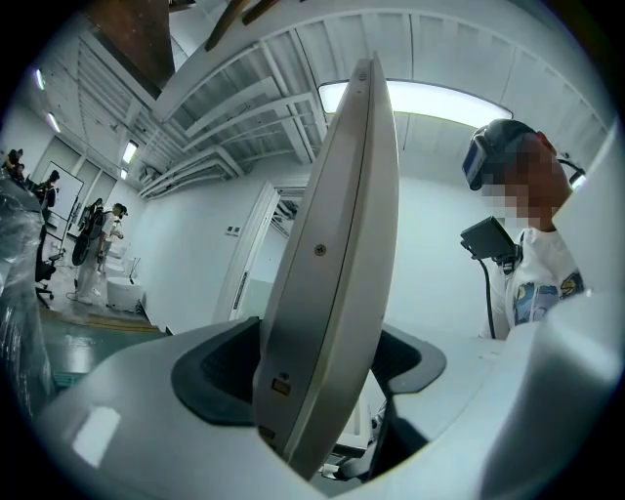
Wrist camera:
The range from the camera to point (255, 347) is 8 centimeters.
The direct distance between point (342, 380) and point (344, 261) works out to 7 centimeters.
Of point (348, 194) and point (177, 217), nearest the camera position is point (348, 194).
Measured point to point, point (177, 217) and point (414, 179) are 340 centimeters apart.
